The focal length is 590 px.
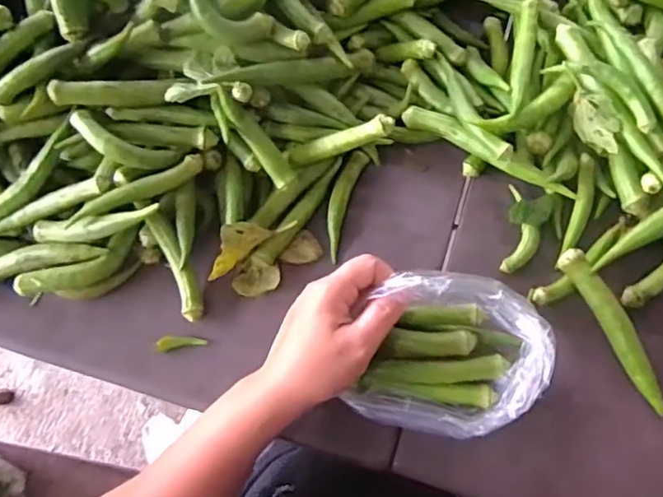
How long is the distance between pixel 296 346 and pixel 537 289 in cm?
20.3

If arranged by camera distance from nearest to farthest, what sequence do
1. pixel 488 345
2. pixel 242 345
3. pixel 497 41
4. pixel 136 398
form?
1. pixel 488 345
2. pixel 242 345
3. pixel 497 41
4. pixel 136 398

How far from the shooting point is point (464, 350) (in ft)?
1.434

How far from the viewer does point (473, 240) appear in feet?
1.669

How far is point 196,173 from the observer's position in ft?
1.618

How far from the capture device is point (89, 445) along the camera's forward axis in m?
1.186

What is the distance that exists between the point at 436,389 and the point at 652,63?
0.318 m

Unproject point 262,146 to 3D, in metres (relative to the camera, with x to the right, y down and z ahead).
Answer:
(-0.056, -0.084, 0.491)

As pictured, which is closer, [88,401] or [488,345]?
[488,345]

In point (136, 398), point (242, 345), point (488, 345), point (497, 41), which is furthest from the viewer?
point (136, 398)

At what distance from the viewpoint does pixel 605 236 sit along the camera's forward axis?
48.6 cm

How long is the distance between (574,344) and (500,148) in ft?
0.551

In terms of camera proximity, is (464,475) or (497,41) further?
(497,41)

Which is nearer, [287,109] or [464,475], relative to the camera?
[464,475]

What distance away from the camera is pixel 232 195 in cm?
49.4

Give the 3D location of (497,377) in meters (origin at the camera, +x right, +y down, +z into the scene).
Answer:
(0.124, 0.096, 0.433)

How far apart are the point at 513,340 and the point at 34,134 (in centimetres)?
42.1

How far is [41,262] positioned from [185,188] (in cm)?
12.8

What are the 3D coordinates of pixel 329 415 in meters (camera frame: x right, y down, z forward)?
(-0.002, 0.128, 0.456)

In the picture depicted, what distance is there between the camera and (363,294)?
42.6 cm

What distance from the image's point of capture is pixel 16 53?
1.561 feet

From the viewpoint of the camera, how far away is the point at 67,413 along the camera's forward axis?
120.2cm

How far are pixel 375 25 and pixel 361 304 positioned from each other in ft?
0.889
